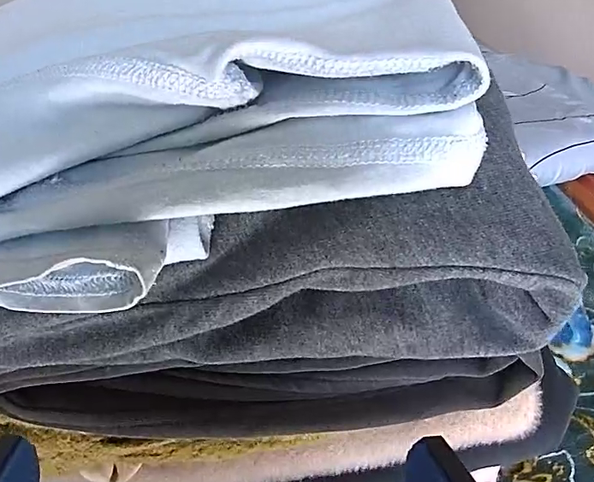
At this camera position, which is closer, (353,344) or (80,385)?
(353,344)

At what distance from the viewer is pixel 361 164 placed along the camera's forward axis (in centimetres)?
13.9

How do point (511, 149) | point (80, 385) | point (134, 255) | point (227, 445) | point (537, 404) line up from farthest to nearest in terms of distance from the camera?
point (537, 404) → point (227, 445) → point (80, 385) → point (511, 149) → point (134, 255)

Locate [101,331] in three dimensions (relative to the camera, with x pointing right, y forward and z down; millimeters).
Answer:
(-63, 159, 29)

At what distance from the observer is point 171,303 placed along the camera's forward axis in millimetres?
156

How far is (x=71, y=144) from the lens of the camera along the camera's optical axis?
13.9 cm

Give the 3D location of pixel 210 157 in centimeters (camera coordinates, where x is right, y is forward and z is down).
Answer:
(-2.3, 14.0, -2.3)

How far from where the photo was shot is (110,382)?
0.197 m

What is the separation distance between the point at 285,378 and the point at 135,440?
77 mm

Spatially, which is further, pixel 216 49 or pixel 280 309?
pixel 280 309

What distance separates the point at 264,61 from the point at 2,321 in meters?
0.111

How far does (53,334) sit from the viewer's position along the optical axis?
0.516 feet

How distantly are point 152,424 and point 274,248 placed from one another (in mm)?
97

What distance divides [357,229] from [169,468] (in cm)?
18.2

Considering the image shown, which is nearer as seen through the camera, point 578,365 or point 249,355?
point 249,355

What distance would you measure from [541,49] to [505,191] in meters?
2.342

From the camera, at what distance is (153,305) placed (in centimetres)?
15.6

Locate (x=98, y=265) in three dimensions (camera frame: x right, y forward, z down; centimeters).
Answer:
(-5.2, 13.2, 0.6)

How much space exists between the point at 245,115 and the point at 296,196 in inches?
1.11

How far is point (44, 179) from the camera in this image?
14.3 cm

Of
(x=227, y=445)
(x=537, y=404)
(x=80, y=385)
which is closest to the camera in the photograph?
(x=80, y=385)

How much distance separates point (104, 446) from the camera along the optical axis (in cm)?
21.1

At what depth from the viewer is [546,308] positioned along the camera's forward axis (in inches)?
6.04
